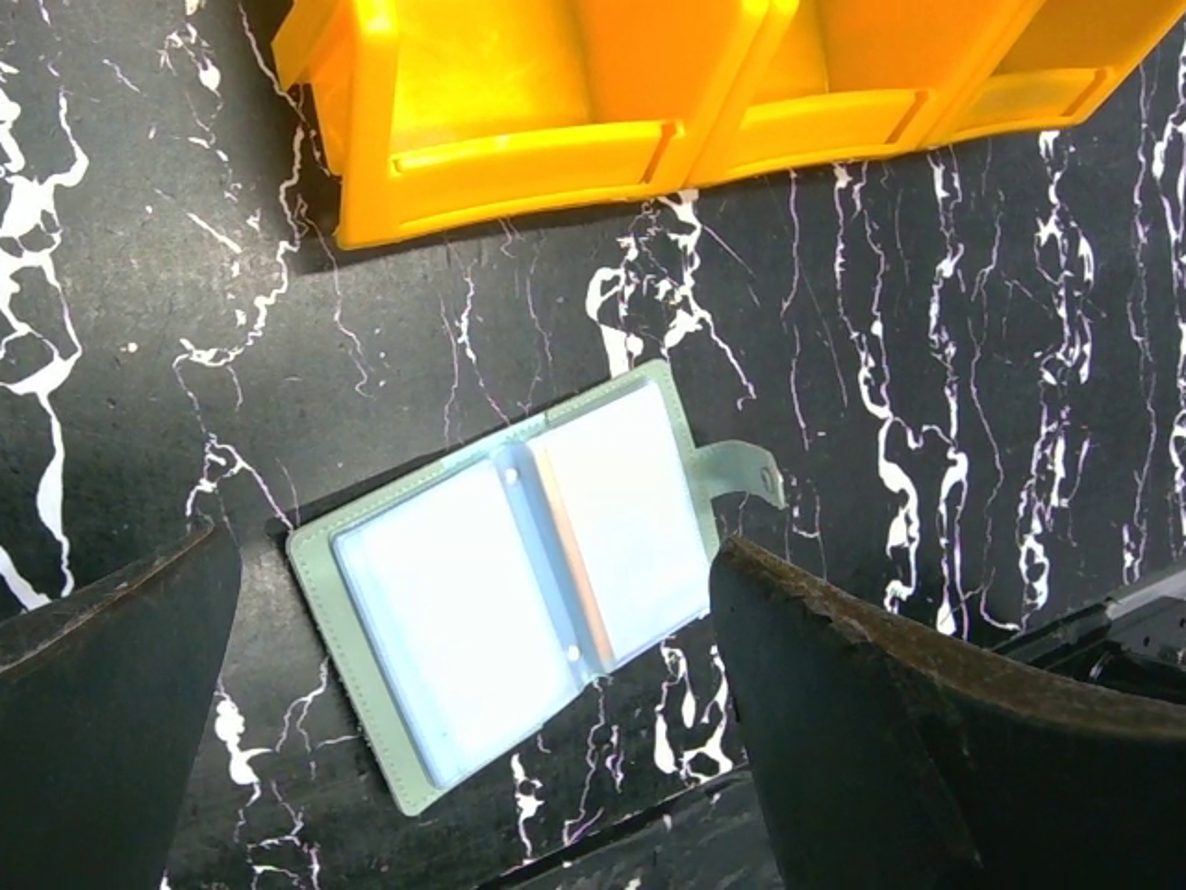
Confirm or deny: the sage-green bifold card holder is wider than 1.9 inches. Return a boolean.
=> true
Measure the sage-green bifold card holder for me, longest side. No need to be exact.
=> 7 inches
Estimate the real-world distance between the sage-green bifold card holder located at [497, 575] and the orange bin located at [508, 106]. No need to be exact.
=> 6 inches
